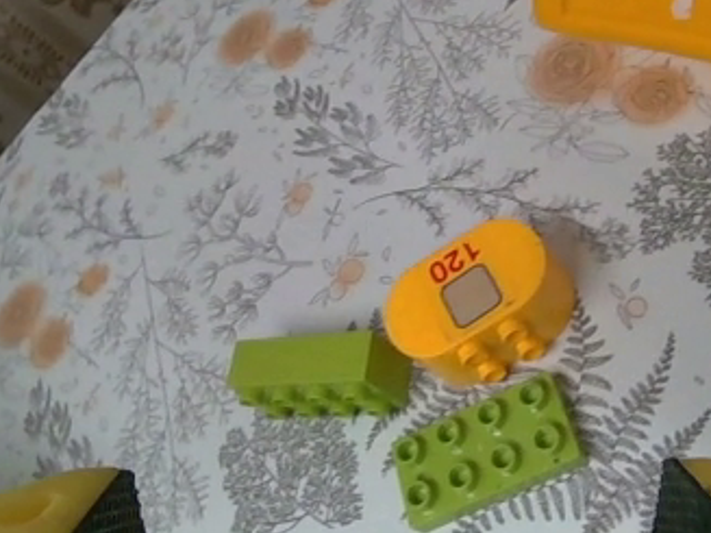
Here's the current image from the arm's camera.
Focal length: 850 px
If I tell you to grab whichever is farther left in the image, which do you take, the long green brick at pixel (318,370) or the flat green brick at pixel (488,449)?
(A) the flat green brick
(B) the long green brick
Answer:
B
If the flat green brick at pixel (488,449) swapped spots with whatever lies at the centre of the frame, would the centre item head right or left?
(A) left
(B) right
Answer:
B
